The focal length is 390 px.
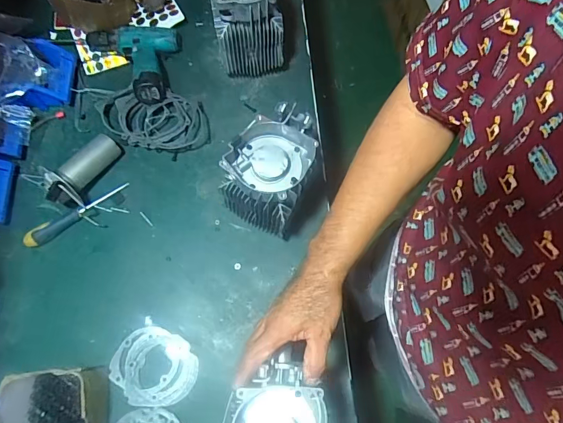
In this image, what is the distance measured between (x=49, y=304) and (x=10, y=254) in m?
0.11

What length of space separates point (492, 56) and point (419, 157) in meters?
0.15

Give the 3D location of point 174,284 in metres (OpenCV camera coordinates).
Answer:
(-0.184, 0.123, 0.690)

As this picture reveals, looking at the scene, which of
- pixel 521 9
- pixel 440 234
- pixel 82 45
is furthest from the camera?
pixel 82 45

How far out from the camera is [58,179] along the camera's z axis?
25.79 inches

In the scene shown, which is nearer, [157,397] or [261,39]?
[157,397]

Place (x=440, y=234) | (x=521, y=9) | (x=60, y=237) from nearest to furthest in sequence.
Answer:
(x=521, y=9) → (x=440, y=234) → (x=60, y=237)

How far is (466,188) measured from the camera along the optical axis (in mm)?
250

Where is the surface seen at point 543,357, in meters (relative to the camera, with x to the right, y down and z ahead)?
(0.151, 0.083, 0.223)

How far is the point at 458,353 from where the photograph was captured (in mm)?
311

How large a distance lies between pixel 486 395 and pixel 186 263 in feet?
1.72

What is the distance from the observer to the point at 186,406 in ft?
2.10

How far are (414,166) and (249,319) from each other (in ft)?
1.36

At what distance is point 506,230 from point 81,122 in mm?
788

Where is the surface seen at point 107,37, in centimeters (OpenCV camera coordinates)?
(-35.9, -36.1, 79.3)

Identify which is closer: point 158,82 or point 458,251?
point 458,251

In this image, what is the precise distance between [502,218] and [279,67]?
2.213 feet

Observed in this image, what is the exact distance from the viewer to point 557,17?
0.19 metres

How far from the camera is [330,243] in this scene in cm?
44.2

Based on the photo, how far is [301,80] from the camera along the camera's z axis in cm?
83.9

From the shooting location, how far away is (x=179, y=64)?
827mm

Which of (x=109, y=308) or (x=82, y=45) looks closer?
(x=109, y=308)

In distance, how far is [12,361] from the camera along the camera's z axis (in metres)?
0.65
